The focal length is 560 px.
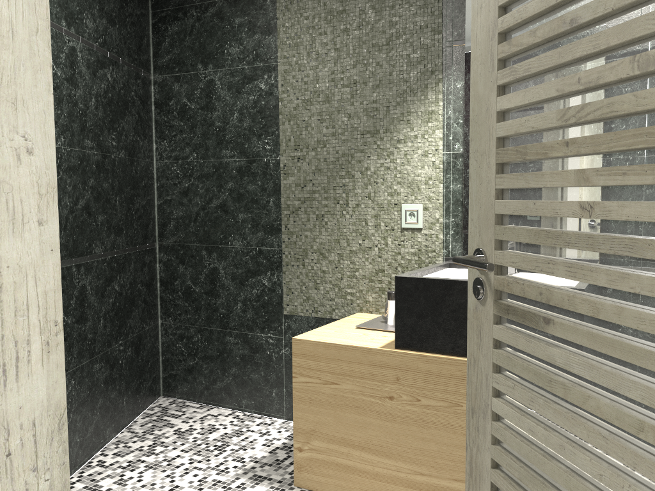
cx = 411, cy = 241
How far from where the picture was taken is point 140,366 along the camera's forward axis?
3.57 m

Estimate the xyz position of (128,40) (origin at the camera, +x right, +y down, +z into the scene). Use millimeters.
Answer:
(-1717, -1222, 3400)

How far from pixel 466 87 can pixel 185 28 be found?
1990 millimetres

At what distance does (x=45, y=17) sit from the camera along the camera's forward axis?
2.53ft

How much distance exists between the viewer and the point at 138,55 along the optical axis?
11.6 feet

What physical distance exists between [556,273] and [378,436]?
5.12 feet

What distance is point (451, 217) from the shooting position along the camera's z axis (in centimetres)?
296

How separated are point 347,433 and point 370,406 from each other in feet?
0.61

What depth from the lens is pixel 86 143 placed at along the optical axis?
9.57 feet

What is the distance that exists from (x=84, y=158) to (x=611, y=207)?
2.79 m

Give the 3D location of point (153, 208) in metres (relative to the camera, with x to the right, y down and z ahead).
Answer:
(-1.74, -0.22, 3.78)

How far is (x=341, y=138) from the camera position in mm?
3186

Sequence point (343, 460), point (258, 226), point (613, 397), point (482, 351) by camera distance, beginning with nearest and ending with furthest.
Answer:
point (613, 397)
point (482, 351)
point (343, 460)
point (258, 226)

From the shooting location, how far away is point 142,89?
359cm

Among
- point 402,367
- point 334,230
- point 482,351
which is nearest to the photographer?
point 482,351

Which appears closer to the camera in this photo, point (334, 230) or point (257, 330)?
point (334, 230)

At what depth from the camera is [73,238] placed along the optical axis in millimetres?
2796

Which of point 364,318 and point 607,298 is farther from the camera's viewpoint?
point 364,318

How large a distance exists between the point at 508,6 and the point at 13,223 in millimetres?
1178

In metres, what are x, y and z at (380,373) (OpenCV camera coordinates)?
(-0.14, 0.58, 2.46)

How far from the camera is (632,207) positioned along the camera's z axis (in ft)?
3.34

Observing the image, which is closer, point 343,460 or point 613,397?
point 613,397

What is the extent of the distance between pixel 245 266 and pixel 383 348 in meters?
1.45
